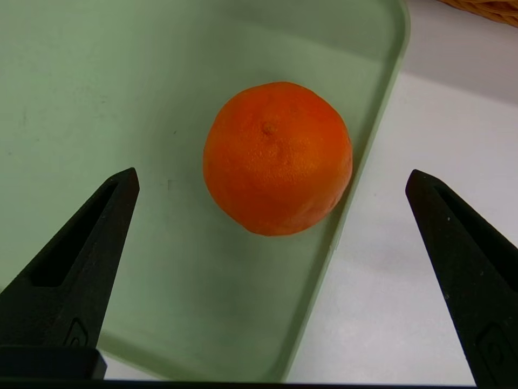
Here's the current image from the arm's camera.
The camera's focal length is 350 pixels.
Would you mind estimating how wide the orange fruit @ (277, 158) is? No need to be exact.
=> 70mm
Tell me the distance between the camera and the orange fruit @ (277, 158). No need to be exact.
=> 145mm
